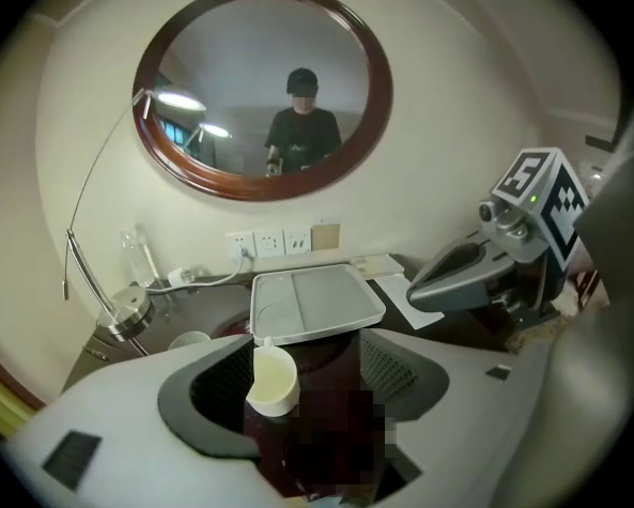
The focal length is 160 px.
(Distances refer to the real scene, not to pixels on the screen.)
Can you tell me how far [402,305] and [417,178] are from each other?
49.7cm

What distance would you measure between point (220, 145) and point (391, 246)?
718 millimetres

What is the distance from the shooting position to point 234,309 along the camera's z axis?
0.381 meters

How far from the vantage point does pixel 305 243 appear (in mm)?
550

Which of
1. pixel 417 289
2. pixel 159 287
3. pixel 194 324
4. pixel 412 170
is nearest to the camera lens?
pixel 417 289

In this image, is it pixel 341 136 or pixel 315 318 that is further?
pixel 341 136

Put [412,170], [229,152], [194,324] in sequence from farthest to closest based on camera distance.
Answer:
[412,170]
[229,152]
[194,324]

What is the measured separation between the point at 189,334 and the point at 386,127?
75.6 cm

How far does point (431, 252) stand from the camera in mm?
775

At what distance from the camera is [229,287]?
17.99 inches

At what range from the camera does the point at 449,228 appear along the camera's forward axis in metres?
0.744

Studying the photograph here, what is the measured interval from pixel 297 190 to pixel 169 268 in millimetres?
531

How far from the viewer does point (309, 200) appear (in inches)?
19.46

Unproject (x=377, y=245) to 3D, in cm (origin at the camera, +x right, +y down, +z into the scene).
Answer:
(25.2, -3.5, 64.7)

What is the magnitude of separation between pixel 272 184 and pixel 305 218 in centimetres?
15.2

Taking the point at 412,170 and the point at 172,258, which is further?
the point at 412,170

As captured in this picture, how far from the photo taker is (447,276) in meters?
0.138

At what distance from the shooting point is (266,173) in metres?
0.412

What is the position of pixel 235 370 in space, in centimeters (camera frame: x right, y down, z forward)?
(-4.8, 7.1, 7.8)

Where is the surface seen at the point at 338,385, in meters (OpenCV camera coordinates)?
(0.041, 0.236, 0.242)

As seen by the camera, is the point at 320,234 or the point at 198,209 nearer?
the point at 198,209

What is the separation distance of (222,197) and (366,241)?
520 millimetres

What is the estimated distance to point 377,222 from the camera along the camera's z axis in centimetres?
60.0
